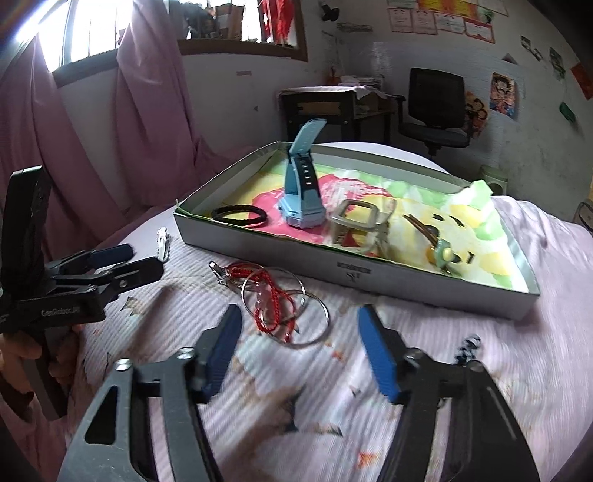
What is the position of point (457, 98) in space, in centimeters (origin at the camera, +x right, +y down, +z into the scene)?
(117.2, -111.5, 107.9)

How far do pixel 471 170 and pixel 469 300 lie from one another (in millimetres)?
2112

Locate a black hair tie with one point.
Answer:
[239,215]

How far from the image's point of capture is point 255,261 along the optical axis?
0.18m

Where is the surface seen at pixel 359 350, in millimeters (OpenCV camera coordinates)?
(39, 65, 133)

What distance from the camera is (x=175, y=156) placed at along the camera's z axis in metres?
0.54

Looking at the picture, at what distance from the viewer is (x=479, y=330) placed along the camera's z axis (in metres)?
0.12

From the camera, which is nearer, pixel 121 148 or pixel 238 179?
pixel 238 179

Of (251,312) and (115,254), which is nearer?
(251,312)

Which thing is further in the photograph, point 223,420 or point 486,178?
point 486,178

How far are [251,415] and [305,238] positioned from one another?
0.499 ft

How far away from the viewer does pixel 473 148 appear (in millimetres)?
1390

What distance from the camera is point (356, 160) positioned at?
33.7 cm

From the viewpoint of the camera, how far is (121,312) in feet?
0.44

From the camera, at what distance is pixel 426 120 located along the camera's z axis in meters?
1.34

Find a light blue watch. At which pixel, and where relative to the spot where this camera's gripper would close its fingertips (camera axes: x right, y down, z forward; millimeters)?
(301, 192), offset (2, -88, 72)

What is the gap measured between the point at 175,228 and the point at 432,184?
372 millimetres

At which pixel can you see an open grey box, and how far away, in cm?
[297,256], 16.2 cm

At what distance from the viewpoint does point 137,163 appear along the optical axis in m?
0.49

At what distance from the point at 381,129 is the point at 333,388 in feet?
7.01
